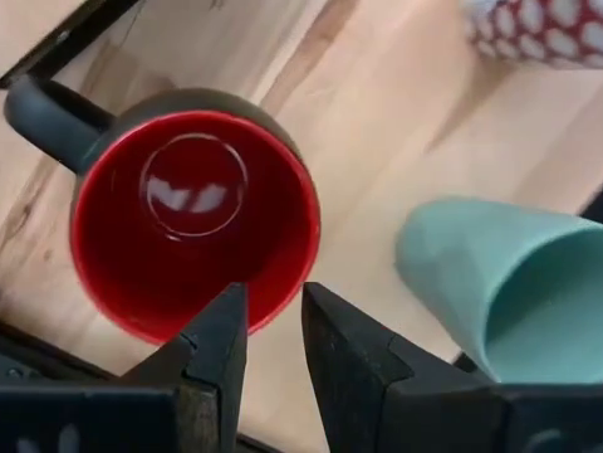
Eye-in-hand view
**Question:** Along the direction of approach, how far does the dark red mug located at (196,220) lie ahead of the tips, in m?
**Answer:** The remaining forward travel before the fingers are even with the dark red mug located at (196,220) is 0.120 m.

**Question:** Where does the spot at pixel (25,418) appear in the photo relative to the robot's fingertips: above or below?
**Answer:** In the photo, the spot at pixel (25,418) is below the robot's fingertips.

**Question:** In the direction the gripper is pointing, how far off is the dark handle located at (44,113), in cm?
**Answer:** Moving straight along its axis, the tool tip reaches the level of the dark handle located at (44,113) after 4.8 cm.

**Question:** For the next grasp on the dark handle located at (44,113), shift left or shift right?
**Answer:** Compared with the jaws, the dark handle located at (44,113) is off to the left.

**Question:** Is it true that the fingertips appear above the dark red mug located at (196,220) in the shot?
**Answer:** No.

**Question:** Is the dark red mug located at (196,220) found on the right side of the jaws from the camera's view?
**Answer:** no

